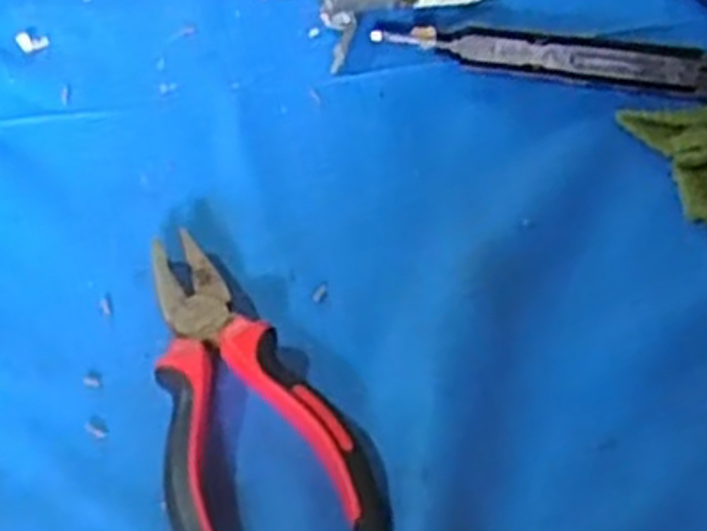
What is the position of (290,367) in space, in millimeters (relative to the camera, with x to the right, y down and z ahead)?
(-25, 40, 443)

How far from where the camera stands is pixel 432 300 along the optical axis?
0.453 m

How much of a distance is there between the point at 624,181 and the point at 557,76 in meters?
0.067

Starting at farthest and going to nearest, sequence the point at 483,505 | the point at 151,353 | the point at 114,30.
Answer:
the point at 114,30, the point at 151,353, the point at 483,505

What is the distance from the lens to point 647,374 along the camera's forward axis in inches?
17.00

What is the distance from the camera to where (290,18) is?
564 millimetres

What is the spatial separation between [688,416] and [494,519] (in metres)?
0.087

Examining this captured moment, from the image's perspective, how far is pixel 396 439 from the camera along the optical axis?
41.8 centimetres

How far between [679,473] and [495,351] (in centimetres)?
8.1

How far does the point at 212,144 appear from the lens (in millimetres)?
516

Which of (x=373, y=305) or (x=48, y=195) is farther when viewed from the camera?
(x=48, y=195)

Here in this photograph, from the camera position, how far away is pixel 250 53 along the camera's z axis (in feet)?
1.803

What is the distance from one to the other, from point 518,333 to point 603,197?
8.6cm

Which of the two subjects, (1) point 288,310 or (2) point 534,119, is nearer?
(1) point 288,310

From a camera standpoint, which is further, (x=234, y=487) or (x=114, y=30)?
(x=114, y=30)

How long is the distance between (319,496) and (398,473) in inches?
1.19

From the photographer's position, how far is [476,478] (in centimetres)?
40.4

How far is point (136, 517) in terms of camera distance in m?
0.408

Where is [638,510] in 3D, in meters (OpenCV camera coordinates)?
(0.102, 0.088, 0.402)

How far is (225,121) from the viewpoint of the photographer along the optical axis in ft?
1.722

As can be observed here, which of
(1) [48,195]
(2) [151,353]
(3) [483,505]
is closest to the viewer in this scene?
(3) [483,505]

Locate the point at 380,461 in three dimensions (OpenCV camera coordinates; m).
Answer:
(0.010, 0.072, 0.413)
